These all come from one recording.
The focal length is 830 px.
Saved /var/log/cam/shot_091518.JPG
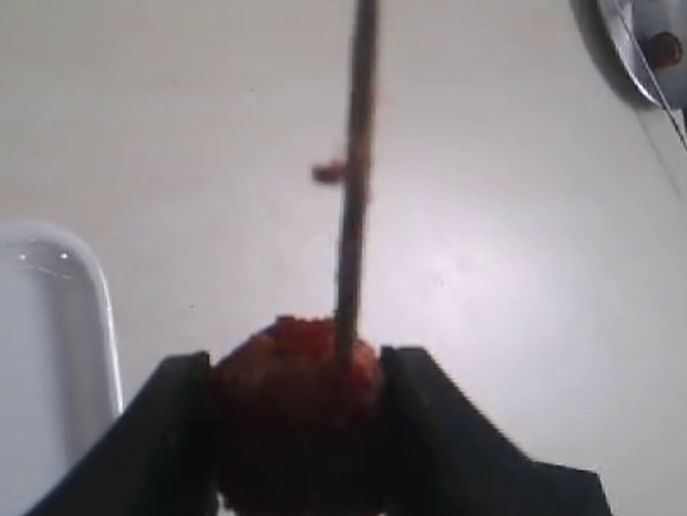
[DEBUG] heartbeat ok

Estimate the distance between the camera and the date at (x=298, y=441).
10.8 centimeters
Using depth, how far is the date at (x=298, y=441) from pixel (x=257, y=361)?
1.2 centimeters
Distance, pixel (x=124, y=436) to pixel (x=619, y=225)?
60.5 centimeters
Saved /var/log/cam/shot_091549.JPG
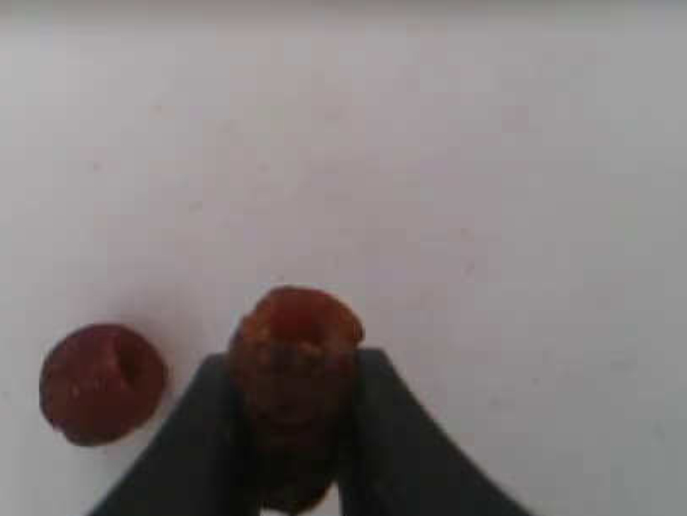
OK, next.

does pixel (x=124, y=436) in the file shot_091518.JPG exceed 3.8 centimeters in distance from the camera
yes
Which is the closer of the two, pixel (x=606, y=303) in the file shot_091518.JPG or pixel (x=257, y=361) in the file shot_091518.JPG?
pixel (x=257, y=361) in the file shot_091518.JPG
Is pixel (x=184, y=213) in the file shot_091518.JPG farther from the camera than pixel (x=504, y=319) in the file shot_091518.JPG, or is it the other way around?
pixel (x=504, y=319) in the file shot_091518.JPG
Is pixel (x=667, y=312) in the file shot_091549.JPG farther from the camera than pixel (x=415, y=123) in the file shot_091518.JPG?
no
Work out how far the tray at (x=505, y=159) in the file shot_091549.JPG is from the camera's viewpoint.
16.7 centimeters
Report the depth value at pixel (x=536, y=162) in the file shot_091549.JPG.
16.6 centimeters
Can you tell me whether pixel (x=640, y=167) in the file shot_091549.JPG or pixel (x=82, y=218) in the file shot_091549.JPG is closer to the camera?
pixel (x=640, y=167) in the file shot_091549.JPG
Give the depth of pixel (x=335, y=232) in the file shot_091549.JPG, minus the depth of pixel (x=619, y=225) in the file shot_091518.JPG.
-47.1 centimeters
